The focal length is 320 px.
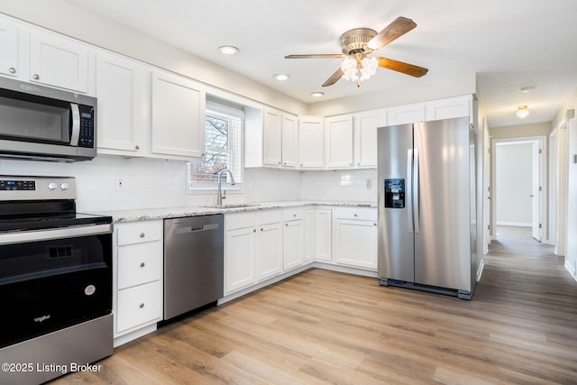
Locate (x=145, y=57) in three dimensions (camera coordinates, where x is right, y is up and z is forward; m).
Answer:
(-1.22, 1.16, 2.72)

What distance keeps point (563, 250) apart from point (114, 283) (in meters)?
6.54

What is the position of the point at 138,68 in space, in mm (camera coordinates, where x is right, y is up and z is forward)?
(-1238, 1026, 2621)

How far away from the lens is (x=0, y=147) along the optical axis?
6.02 feet

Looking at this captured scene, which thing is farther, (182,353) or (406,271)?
(406,271)

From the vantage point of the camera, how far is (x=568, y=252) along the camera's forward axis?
440 centimetres

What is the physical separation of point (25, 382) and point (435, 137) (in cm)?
369

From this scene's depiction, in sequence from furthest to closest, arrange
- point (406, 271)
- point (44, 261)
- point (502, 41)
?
1. point (406, 271)
2. point (502, 41)
3. point (44, 261)

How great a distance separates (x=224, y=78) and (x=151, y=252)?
6.76ft

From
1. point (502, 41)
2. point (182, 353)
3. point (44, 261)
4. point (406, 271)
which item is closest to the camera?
point (44, 261)

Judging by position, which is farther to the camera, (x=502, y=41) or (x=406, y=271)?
(x=406, y=271)

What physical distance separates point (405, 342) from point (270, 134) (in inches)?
110

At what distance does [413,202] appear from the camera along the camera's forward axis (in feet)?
11.2

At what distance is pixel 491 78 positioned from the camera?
381 cm

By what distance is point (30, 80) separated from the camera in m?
2.02

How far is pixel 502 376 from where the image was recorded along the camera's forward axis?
1.87 m

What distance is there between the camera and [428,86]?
3.89m

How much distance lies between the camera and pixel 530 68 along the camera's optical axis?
3.49m

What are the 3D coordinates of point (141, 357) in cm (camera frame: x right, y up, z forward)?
(-96, -107, 206)

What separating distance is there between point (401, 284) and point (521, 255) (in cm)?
319

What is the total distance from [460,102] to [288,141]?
7.02ft

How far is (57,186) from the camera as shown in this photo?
86.8 inches

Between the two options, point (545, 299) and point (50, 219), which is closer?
point (50, 219)
